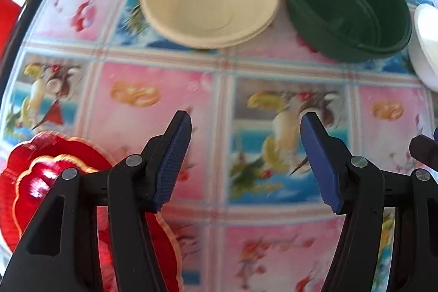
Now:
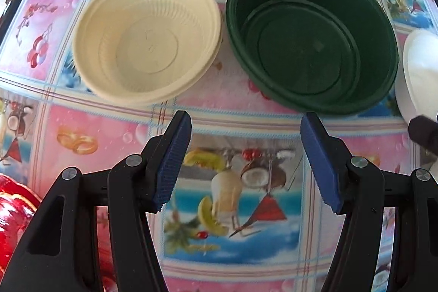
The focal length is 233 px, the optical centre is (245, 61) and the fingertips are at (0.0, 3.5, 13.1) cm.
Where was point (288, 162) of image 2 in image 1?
[334, 104]
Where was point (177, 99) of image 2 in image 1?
[238, 50]
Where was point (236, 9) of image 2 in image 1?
out of view
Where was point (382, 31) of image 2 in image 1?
[397, 4]
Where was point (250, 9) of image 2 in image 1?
out of view
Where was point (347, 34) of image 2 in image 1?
[367, 7]
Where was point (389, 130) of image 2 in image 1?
[407, 84]
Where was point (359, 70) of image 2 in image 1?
[380, 34]
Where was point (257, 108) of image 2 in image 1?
[305, 58]
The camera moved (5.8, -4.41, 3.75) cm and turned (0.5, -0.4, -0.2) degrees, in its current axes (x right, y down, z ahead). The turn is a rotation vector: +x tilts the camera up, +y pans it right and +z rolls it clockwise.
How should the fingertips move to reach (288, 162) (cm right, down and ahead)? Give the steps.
Same point in image 1: (334, 104)
Lens distortion: too large to triangulate
Depth by eye ≈ 19.5 cm
Right of the camera ≈ 3.9 cm
Down from the camera ≈ 9.2 cm
Offset = (right, down, depth) − fingertips = (3.9, 9.2, 19.5) − (0.0, 3.5, 13.1) = (3.9, 5.7, 6.4) cm
Between the fingers? no
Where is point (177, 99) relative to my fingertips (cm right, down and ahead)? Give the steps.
Same point in image 1: (238, 50)
Lens distortion: small
Without the rotation = (238, 50) rotated by (-0.5, 0.4, 0.2) degrees = (240, 52)
Parallax in x = 240 − 177 = 63 px
Pixels from centre = 240 − 245 = -5 px
Depth = (focal length × move right − pixels from centre × move ahead) ÷ parallax = (233 × 5.8 − (-5) × 3.75) ÷ 63 = (1351.4 − (-18.75)) ÷ 63 = 1370.15 ÷ 63 = 21.7 cm
Right of the camera ≈ -6.6 cm
Down from the camera ≈ 3.7 cm
Offset = (right, down, depth) − fingertips = (-6.6, 3.7, 21.7) − (0.0, 3.5, 13.1) = (-6.6, 0.2, 8.6) cm
Between the fingers? no
